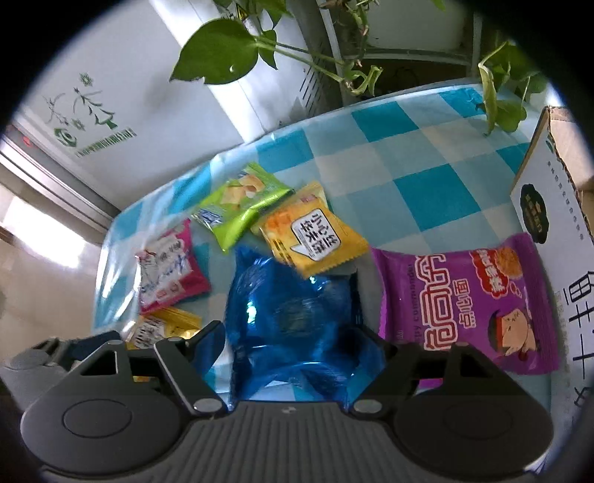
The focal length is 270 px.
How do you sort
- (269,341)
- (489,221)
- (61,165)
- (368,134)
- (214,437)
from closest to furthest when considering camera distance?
(214,437), (269,341), (489,221), (368,134), (61,165)

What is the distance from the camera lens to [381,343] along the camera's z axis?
95 mm

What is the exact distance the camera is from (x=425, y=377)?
75 mm

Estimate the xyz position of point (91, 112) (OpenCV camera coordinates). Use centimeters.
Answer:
(-26.5, -19.2, 26.6)

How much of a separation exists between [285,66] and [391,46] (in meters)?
0.209

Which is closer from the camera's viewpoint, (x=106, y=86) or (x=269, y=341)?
(x=269, y=341)

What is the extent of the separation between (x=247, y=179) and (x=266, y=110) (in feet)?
0.410

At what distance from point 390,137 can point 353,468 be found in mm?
261

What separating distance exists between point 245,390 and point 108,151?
0.432m

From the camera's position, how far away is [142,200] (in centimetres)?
32.2

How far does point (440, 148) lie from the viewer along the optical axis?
20.8cm

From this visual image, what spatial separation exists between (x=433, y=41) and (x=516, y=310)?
458 millimetres

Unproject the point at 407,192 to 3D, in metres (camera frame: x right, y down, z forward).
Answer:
(0.094, -0.049, 0.199)

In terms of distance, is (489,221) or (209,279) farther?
(209,279)

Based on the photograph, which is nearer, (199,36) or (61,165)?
(199,36)

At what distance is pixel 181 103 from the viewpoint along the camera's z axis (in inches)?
9.57

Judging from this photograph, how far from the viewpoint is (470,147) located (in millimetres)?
198

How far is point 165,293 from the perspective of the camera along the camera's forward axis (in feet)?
0.690

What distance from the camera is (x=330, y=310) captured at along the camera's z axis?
123mm

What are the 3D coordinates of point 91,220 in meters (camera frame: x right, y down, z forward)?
(-0.531, -0.093, 0.606)

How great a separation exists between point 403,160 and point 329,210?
0.090 meters

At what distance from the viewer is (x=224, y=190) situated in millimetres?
250

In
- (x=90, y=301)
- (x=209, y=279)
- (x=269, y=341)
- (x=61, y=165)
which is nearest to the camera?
(x=269, y=341)
